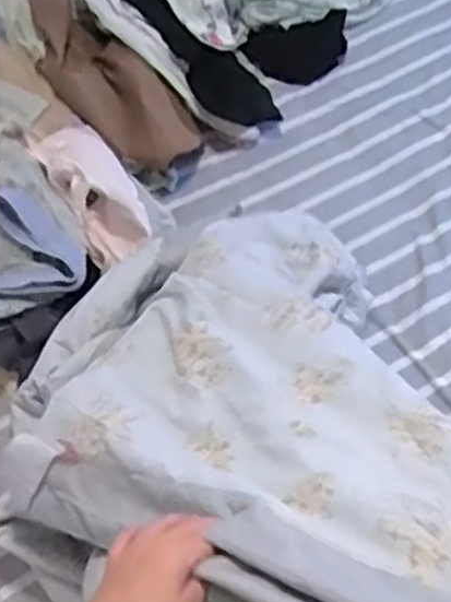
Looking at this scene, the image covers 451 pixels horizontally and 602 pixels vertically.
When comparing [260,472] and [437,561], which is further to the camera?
[260,472]

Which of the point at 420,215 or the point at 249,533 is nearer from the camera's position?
the point at 249,533

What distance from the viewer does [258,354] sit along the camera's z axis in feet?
2.491

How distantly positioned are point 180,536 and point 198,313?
0.964 ft

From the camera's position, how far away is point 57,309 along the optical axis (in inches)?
37.07

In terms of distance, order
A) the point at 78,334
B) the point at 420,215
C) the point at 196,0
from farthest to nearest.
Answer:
the point at 196,0 → the point at 420,215 → the point at 78,334

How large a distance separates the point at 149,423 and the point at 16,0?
2.577 feet

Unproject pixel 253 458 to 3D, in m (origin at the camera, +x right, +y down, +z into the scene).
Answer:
(0.024, 0.131, 0.679)

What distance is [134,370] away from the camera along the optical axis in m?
0.817

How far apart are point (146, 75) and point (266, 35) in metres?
0.204

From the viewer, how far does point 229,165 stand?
3.810 ft

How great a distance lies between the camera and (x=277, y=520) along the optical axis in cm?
54.4

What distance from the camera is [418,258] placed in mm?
1065

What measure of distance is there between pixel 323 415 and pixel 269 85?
0.699 metres

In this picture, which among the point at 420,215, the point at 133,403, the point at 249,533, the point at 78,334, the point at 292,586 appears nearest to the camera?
the point at 292,586

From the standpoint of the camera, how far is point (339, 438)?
65.1 cm

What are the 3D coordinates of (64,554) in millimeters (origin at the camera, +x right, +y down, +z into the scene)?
(-159, 251, 805)

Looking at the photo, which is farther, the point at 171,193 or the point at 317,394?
the point at 171,193

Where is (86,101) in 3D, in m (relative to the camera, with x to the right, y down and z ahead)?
(-0.189, -0.272, 1.156)

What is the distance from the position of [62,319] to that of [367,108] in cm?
56.8

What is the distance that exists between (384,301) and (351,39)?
463mm

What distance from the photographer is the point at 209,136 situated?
1.163 meters

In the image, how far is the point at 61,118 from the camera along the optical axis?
3.740ft
